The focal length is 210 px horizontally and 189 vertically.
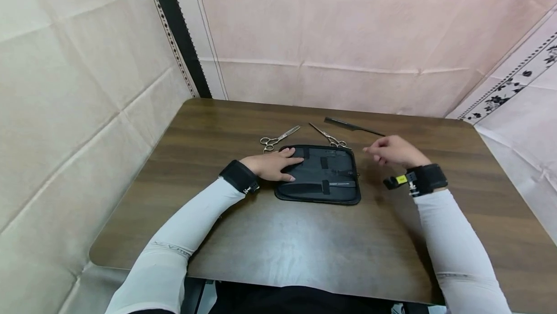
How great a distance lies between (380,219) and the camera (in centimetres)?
50.3

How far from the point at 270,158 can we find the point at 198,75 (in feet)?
1.387

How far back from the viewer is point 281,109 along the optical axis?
77.3 centimetres

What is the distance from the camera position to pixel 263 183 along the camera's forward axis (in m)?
0.540

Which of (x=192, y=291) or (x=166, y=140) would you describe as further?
(x=166, y=140)

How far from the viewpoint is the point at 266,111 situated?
0.766 metres

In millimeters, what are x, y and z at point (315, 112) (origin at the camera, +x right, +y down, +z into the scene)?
(131, -176, 762)

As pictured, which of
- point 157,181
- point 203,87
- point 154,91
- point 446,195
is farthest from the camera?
point 203,87

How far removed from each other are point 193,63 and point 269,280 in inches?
26.47

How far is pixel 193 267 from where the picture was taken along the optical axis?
1.397ft

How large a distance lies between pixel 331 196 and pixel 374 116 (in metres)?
0.411

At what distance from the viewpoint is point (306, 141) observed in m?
0.650

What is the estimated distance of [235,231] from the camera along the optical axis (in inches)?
18.65

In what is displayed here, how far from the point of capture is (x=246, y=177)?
452 millimetres

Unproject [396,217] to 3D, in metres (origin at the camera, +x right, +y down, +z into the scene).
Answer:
(0.278, 0.158, 0.503)

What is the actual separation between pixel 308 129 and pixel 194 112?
0.392 m

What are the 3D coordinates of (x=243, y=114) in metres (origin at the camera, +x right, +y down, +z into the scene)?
(-0.120, -0.161, 0.745)

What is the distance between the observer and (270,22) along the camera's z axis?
1.805 ft

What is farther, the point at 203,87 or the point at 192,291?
the point at 203,87

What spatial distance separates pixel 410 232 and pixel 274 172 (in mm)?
341

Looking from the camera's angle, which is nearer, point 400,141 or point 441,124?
point 400,141

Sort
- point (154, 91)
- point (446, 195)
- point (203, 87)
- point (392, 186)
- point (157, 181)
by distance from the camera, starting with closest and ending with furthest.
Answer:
point (446, 195), point (392, 186), point (157, 181), point (154, 91), point (203, 87)

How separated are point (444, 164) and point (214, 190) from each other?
63.1 cm
